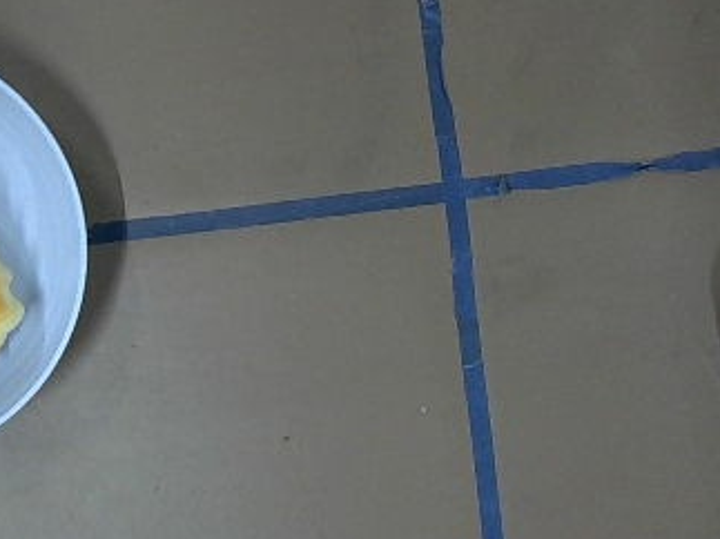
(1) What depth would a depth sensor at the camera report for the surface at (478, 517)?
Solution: 51.1 cm
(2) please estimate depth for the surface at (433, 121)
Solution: 49.3 cm
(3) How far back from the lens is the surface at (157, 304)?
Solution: 50.0 cm
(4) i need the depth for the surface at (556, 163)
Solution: 49.6 cm
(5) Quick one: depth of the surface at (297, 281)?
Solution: 49.9 cm
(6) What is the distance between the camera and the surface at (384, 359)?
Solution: 50.3 cm
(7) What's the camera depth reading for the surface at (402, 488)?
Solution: 50.9 cm
